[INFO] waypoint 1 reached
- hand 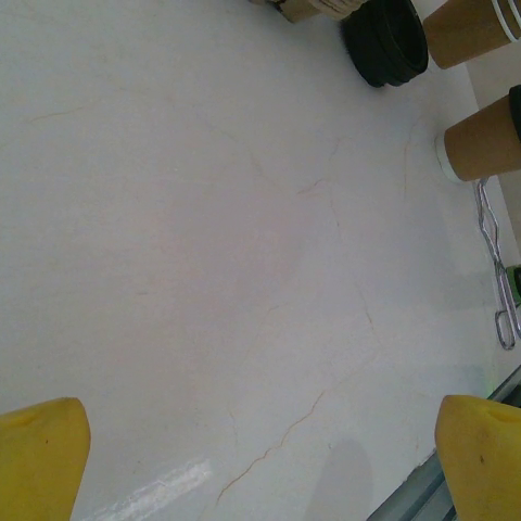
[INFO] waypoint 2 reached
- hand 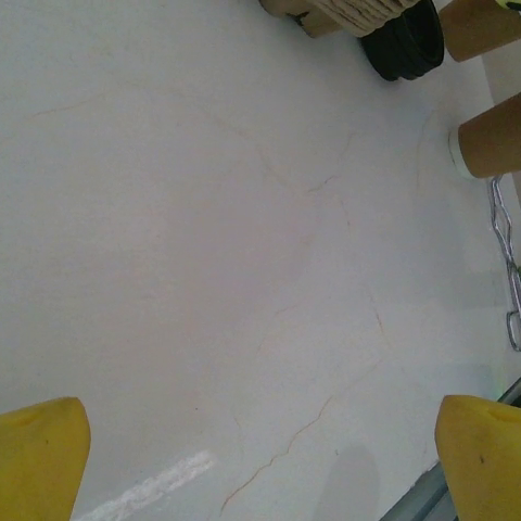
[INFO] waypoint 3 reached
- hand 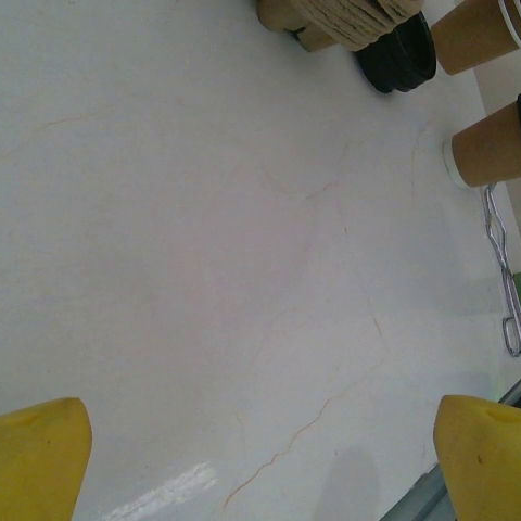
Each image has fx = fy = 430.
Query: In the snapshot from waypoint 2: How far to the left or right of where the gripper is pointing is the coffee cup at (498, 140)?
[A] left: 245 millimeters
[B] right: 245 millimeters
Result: [B] right: 245 millimeters
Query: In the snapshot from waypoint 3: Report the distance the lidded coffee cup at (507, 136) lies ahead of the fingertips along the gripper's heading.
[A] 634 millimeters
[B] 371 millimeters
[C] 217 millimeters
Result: [B] 371 millimeters
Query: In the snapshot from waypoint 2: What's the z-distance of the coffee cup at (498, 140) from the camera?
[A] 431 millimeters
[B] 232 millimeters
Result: [A] 431 millimeters
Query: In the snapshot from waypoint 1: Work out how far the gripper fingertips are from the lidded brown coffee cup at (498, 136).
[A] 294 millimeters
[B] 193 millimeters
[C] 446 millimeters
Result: [C] 446 millimeters
